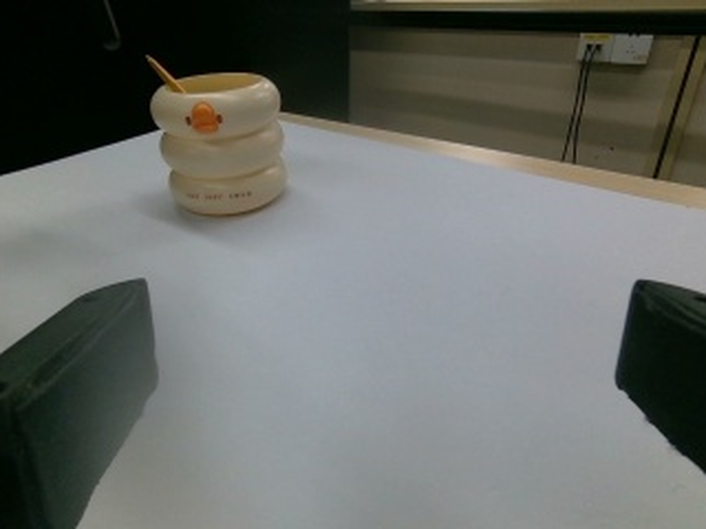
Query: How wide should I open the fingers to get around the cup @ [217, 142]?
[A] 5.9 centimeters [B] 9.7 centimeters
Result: B
